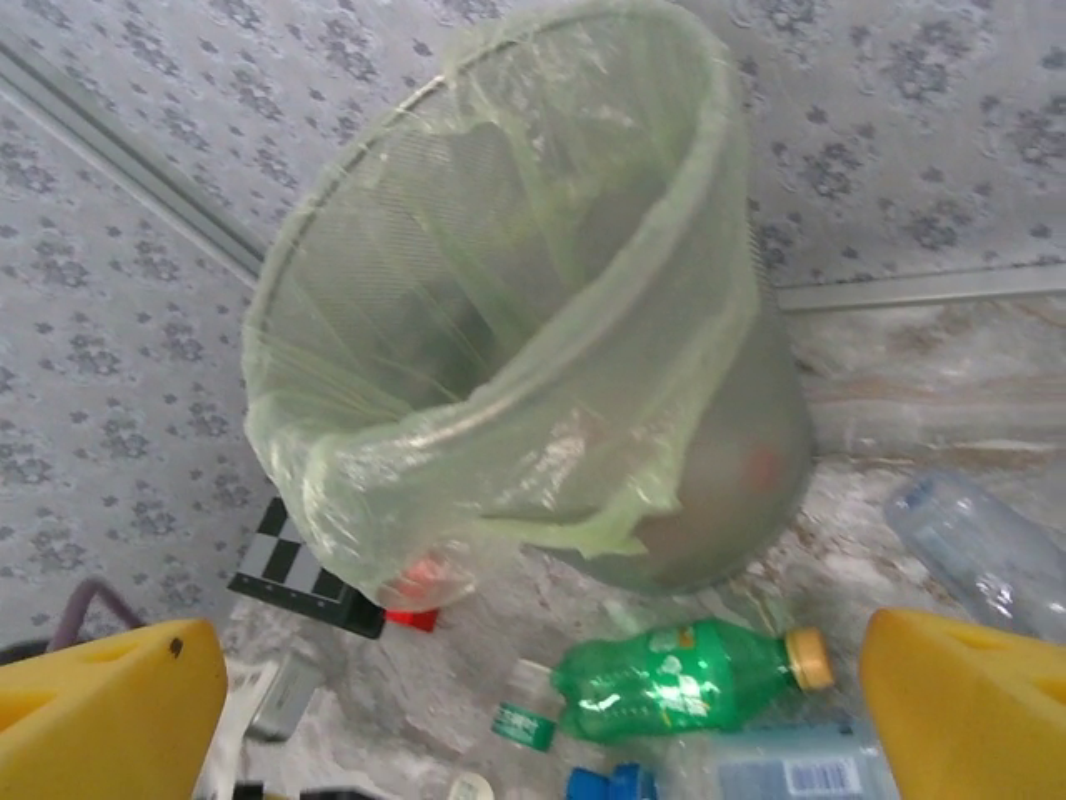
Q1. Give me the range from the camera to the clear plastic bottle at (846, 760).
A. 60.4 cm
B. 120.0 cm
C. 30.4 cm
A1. C.

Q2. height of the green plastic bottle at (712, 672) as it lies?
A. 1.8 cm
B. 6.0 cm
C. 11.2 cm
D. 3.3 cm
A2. B.

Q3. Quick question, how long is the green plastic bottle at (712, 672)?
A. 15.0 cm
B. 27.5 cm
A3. A.

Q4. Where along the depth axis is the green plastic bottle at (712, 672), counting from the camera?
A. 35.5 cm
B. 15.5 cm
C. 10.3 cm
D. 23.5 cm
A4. A.

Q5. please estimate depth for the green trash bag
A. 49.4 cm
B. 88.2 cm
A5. A.

